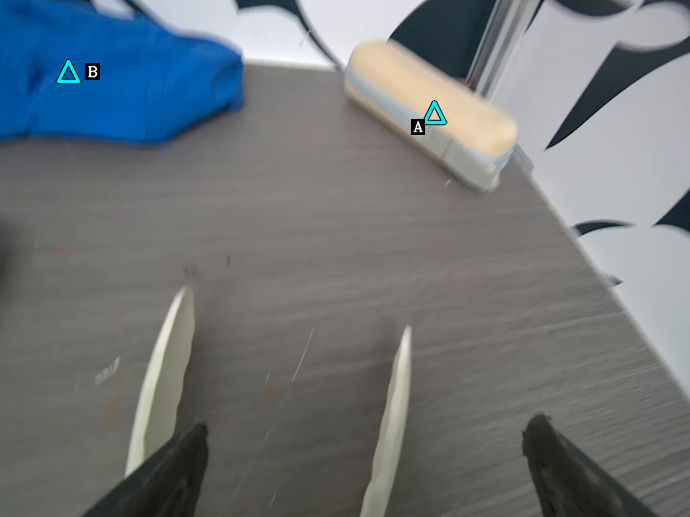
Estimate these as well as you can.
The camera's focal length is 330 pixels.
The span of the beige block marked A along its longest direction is 0.174 m.
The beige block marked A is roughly 0.070 m across.
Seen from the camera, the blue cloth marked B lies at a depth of 0.218 m.
